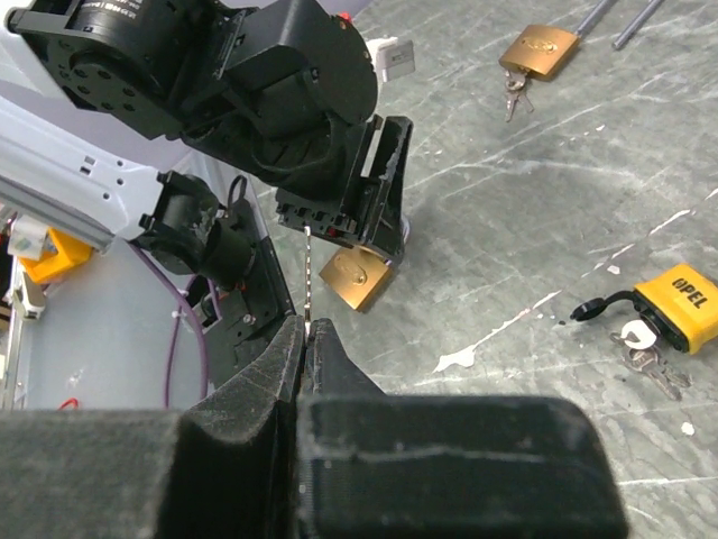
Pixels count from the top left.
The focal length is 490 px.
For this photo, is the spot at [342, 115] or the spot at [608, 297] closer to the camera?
The spot at [342, 115].
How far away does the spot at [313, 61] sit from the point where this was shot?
22.9 cm.
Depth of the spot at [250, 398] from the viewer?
8.3 cm.
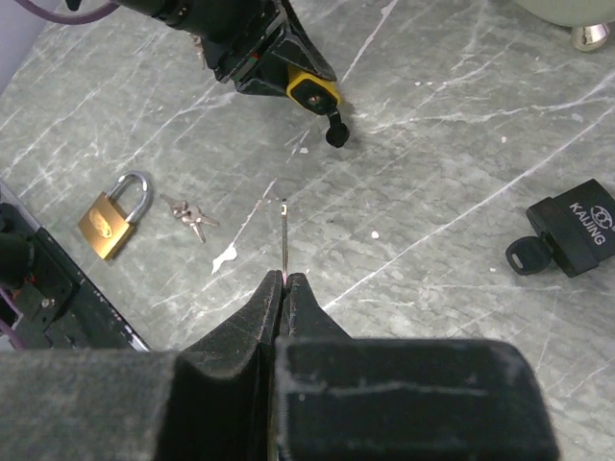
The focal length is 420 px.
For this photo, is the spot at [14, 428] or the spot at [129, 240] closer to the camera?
The spot at [14, 428].
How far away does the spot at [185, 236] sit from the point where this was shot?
44.2 cm.
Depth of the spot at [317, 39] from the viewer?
43.4 cm.
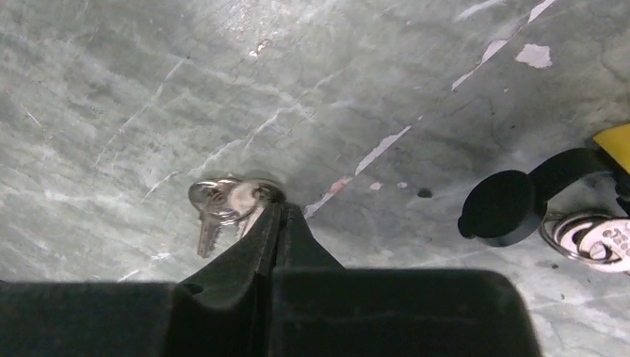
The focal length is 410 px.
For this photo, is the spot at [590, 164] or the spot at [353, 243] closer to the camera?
The spot at [590, 164].
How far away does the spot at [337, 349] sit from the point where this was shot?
3.1 cm.
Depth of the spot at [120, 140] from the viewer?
14.7 cm.
